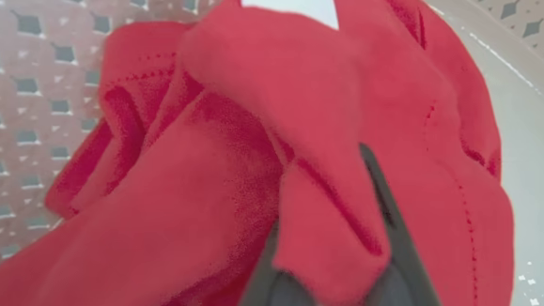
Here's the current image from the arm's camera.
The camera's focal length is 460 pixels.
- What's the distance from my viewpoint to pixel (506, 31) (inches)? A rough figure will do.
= 7
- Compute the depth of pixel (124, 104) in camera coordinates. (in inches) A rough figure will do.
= 5
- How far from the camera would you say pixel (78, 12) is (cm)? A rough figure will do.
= 12
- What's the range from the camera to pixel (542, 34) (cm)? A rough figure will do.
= 18
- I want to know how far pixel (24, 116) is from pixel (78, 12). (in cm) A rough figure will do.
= 3
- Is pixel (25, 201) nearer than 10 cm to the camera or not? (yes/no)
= no
